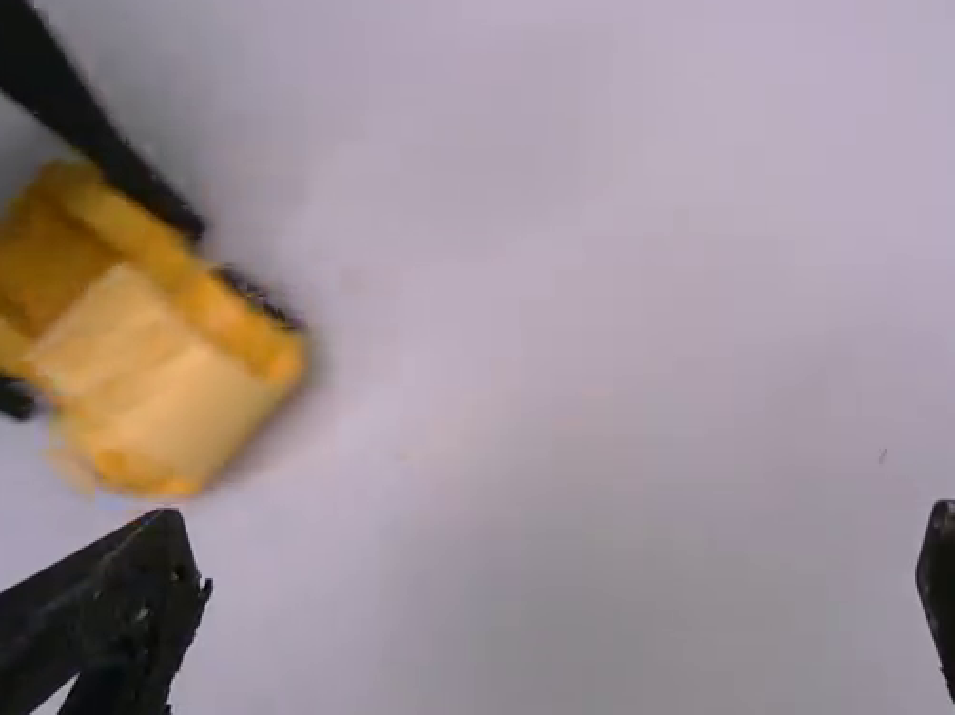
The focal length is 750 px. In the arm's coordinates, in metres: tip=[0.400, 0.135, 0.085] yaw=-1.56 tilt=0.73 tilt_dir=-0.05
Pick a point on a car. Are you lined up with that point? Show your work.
Car: pixel (162, 383)
Going straight down, the gripper lands at: (540, 515)
Gap right in the picture ≈ -0.095 m
Gap up in the picture ≈ 0.033 m
Picture right, in the arm's axes = (cos(yaw), sin(yaw)) = (cos(-1.56), sin(-1.56)) = (0.011, -1.000)
Picture up, in the arm's axes = (-sin(yaw), cos(yaw)) = (1.000, 0.011)
Move = gap right * picture right + gap up * picture up = -0.095 * (0.011, -1.000) + 0.033 * (1.000, 0.011) = (0.032, 0.095) m
Target = tip + move = (0.400, 0.135) + (0.032, 0.095) = (0.432, 0.230) m
Length of the move = sqrt(0.032^2 + 0.095^2) = 0.100 m
Lined up (within 0.02 m)? 0.100 >= 0.02, so no
